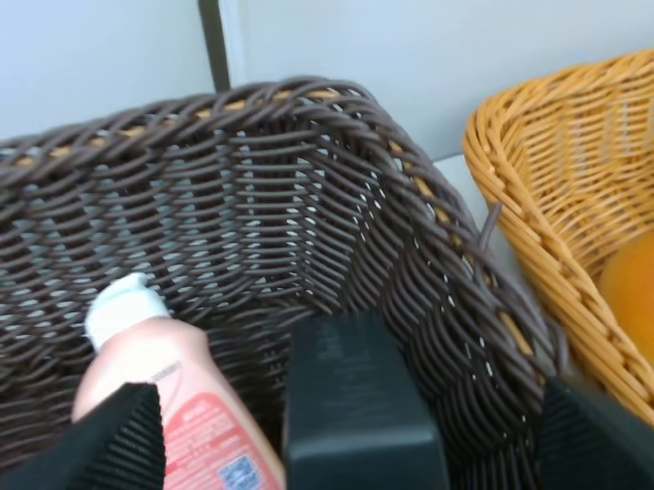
The surface at x=486, y=61 from the small pink bottle at x=175, y=397, distance? I need it in centimeters. Use a full sentence. -> Measured point to point, the surface at x=486, y=61 and the small pink bottle at x=175, y=397 are 21.1 cm apart.
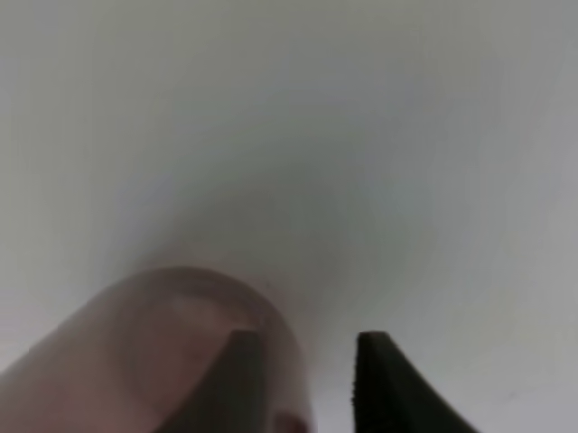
The surface at x=388, y=92 from the cup at x=172, y=362, distance? I need it in centimeters. Use a full sentence. -> Measured point to point, the surface at x=388, y=92 and the cup at x=172, y=362 are 10.1 cm apart.
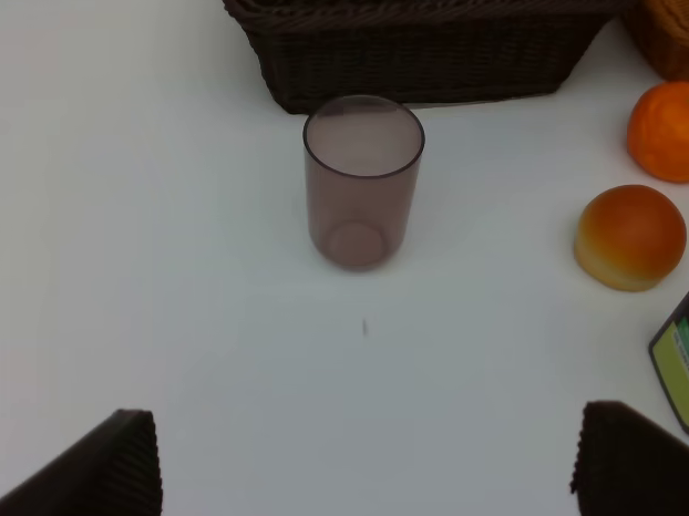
The surface at x=455, y=332 from the purplish cup at x=362, y=181, distance? I need it in centimeters. Use a full sentence. -> Measured point to point, the surface at x=455, y=332 and the purplish cup at x=362, y=181 are 11.8 cm apart.
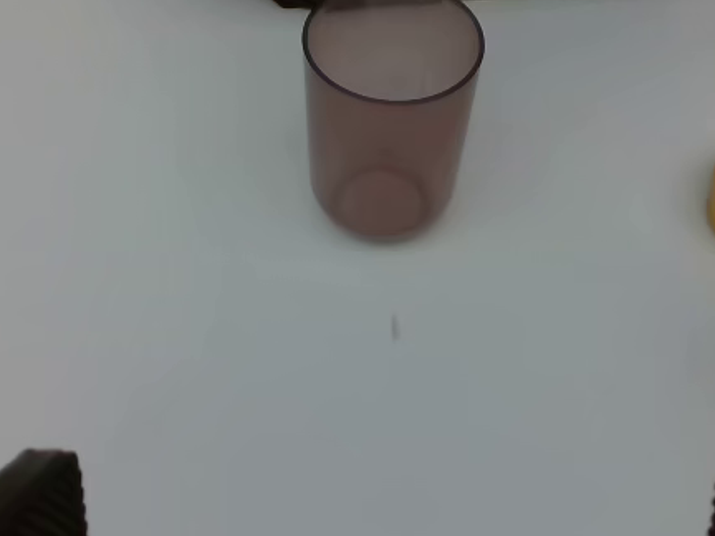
The cup at x=391, y=105 from the surface at x=381, y=442, distance? I need it in centimeters. Use a full sentence. -> Measured point to point, the cup at x=391, y=105 and the surface at x=381, y=442 are 12.7 cm apart.
